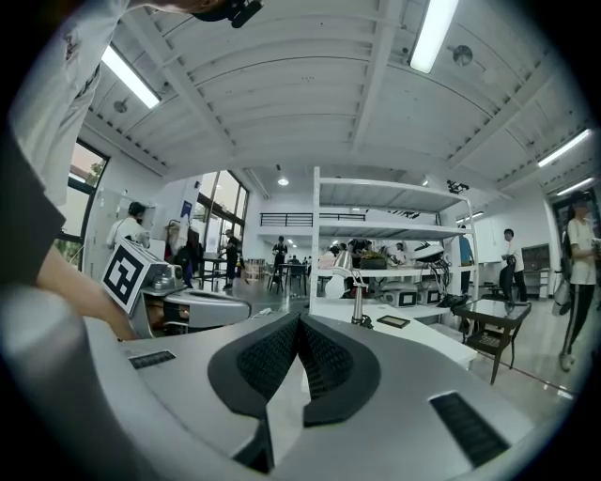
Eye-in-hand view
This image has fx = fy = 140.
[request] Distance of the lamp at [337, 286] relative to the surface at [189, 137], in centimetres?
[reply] about 278.1 cm
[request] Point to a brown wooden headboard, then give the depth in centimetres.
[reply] No brown wooden headboard in view, so I can't say.
